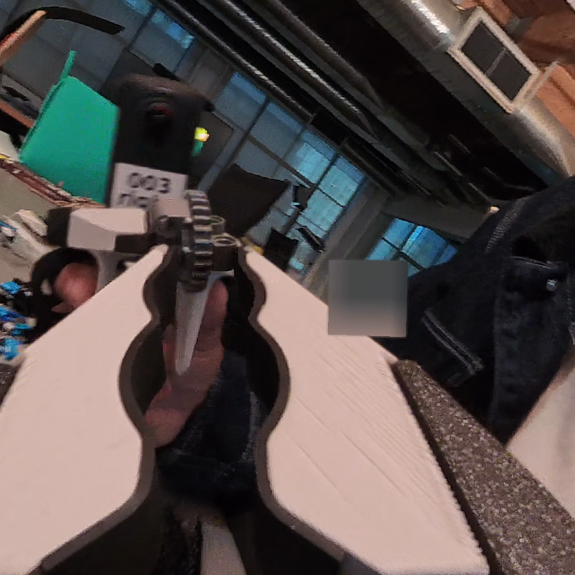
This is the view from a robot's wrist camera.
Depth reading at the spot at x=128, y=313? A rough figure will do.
Approx. 10 cm
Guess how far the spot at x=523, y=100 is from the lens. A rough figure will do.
Approx. 428 cm
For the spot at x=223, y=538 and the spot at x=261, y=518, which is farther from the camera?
The spot at x=223, y=538
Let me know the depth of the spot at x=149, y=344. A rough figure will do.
Approx. 10 cm
